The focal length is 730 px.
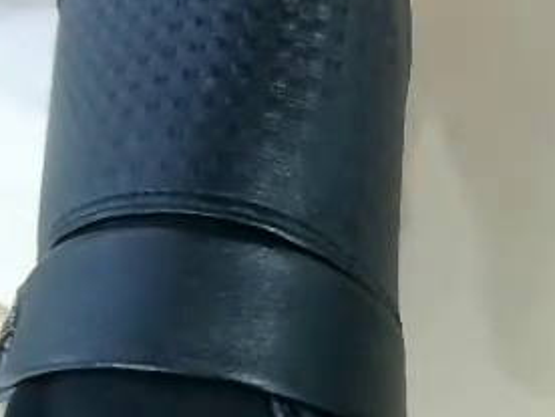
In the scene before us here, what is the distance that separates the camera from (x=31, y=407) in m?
0.094

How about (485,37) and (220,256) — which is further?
(485,37)

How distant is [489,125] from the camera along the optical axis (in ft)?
1.207

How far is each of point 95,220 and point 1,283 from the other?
16.72 inches

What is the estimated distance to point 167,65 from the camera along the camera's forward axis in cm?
11.1

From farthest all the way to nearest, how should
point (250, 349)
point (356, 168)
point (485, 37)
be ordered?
point (485, 37)
point (356, 168)
point (250, 349)

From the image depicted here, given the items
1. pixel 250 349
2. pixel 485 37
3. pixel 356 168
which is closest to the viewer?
pixel 250 349

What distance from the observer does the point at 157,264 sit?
0.097 m

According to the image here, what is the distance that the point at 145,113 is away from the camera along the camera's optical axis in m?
0.109

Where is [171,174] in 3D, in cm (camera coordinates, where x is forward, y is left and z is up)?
(10.4, 1.5, 0.5)

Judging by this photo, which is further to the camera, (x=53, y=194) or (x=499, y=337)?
(x=499, y=337)

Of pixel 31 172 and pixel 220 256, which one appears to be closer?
pixel 220 256

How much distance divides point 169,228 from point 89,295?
0.014m

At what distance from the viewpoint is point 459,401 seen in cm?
40.7

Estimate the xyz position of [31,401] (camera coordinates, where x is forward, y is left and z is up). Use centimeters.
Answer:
(9.4, 3.4, -2.5)

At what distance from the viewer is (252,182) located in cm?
10.3

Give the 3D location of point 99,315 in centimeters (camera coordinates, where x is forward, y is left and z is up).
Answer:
(9.5, 2.4, -1.4)

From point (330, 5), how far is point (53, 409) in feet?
0.245

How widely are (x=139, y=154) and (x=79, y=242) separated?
15mm

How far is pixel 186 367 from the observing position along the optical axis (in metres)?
0.090

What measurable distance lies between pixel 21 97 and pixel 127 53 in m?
0.263

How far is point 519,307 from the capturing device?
0.380 metres
